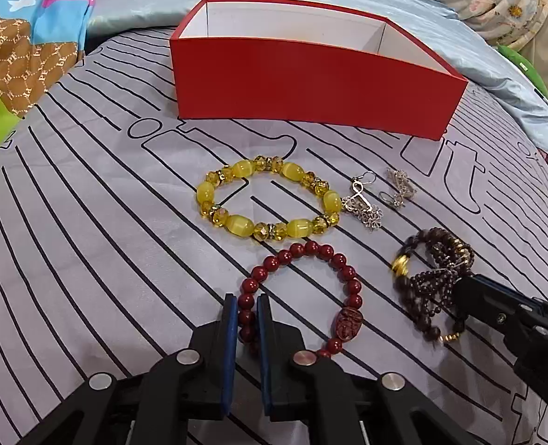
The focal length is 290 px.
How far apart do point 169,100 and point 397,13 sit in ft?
2.006

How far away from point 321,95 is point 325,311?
146 millimetres

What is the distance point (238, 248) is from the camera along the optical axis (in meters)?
0.144

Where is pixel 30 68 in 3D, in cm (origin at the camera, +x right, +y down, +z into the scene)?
(-34.2, -22.9, 25.3)

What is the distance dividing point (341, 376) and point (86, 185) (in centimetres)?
17.3

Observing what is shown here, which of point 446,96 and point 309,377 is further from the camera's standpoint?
point 446,96

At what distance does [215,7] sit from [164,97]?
0.513 ft

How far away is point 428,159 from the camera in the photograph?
20.8 centimetres

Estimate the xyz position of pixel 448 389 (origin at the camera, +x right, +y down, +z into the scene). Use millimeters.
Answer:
(94, 85, 110)

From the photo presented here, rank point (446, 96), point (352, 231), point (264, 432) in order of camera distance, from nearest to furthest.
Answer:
point (264, 432) → point (352, 231) → point (446, 96)

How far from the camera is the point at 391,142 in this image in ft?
0.687

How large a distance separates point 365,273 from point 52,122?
26.8cm

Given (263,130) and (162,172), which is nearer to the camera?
(162,172)

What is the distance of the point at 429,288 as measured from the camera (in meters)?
0.138

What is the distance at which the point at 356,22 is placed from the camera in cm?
28.5

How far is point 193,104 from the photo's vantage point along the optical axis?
189mm

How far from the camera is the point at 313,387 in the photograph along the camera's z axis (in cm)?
6.7

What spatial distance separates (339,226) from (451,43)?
0.587 metres

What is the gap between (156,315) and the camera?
118mm

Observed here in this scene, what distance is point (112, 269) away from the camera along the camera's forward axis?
12.7 centimetres

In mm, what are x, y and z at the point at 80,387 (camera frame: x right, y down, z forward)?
(-52, 46, 55)

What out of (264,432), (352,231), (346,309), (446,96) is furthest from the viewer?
(446,96)
